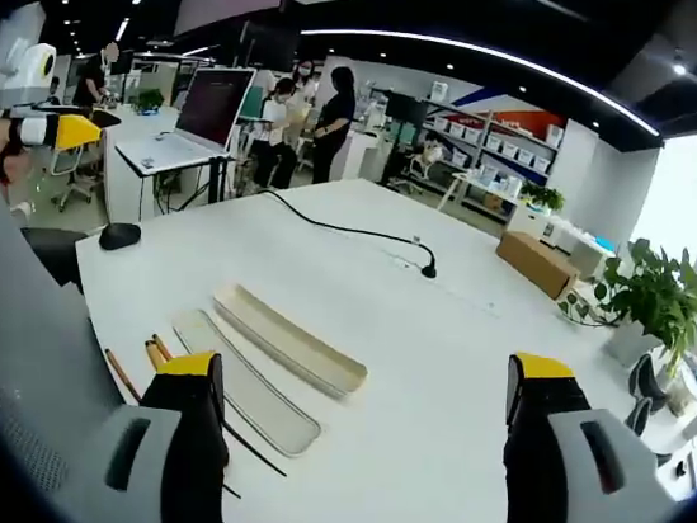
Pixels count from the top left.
i need the depth for pixel (491, 349)
Answer in metres. Number only.
0.432
I'm trying to figure out if pixel (145, 221) or pixel (511, 182) is closer to the camera. Which?
pixel (145, 221)
Camera-to-pixel (319, 401) range, in metres? Number only.
0.287
